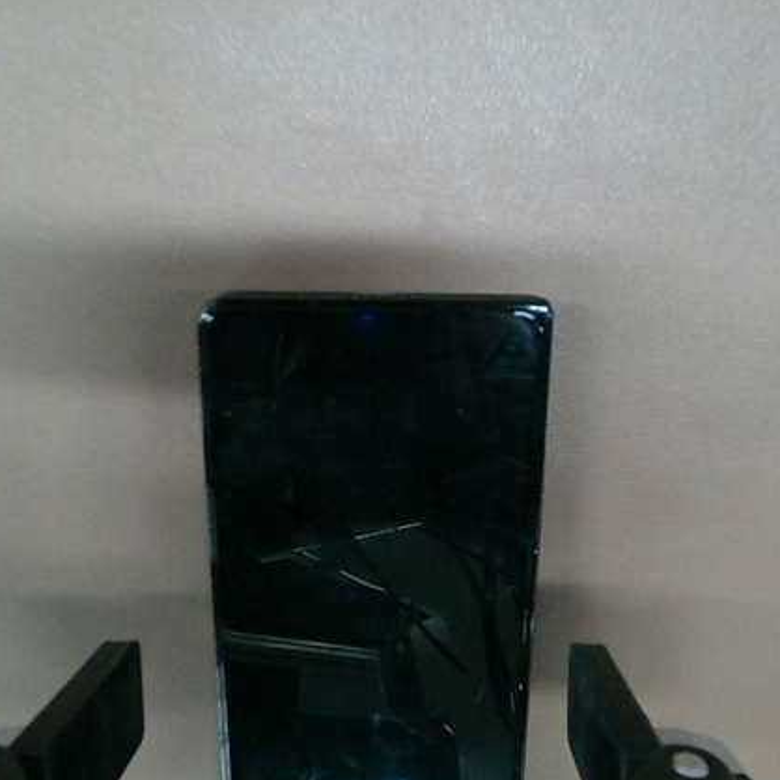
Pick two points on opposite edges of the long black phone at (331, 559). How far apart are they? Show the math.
True size ~ 6.8 cm
Opposite edges: (211, 559), (536, 559)
Size in pixels = 536 - 211 = 325 px
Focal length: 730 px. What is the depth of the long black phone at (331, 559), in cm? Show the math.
Depth = focal length * true size / size in pixels = 730 * 6.8 / 325 = 15.3 cm
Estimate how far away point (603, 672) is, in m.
0.133
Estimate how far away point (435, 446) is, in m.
0.145
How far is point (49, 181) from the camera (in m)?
0.142
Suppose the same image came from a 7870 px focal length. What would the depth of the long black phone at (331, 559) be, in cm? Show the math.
Depth = focal length * true size / size in pixels = 7870 * 6.8 / 325 = 164.7 cm
